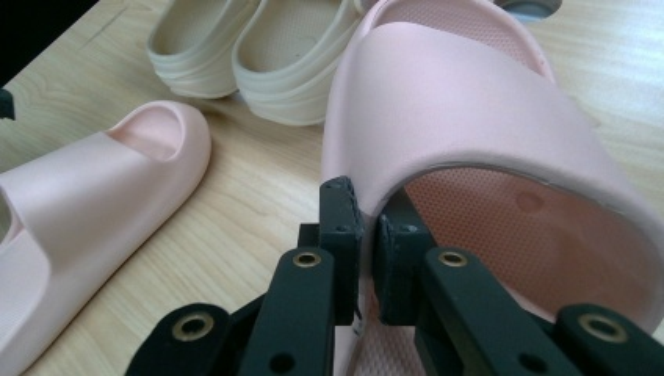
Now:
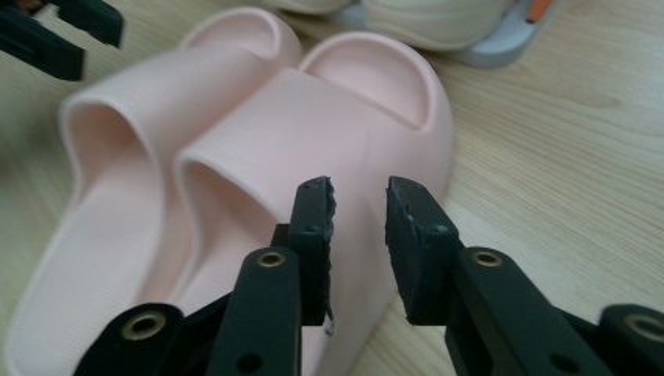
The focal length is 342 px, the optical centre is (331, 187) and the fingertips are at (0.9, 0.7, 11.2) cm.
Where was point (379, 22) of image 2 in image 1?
[256, 109]
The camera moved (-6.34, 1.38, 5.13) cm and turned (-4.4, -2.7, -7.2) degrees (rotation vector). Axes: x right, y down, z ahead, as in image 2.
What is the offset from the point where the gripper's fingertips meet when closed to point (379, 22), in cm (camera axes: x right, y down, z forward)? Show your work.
Match in image 1: (256, 109)
Lens distortion: small
Without the rotation = (256, 109) rotated by (4.4, 2.7, 7.2) degrees = (283, 74)
Shift in x = 283 − 379 = -96 px
Pixels from centre = 283 − 331 = -48 px
Depth = (focal length × move right − pixels from centre × move ahead) / shift = (342 × (-6.34) − (-48) × 5.13) / (-96) = (-2168.28 − (-246.24)) / (-96) = -1922.04 / (-96) = 20.0 cm
Right of the camera = (x − centre x) × depth / focal length = (379 − 331) × 20.0 / 342 = 2.8 cm
Down from the camera = (y − centre y) × depth / focal length = (22 − 187) × 20.0 / 342 = -9.6 cm
From the fingertips = (right, down, depth) − fingertips = (2.8, -9.6, 20.0) − (0.9, 0.7, 11.2) = (1.9, -10.3, 8.8) cm
If I closed now, would that point be between the fingertips? no
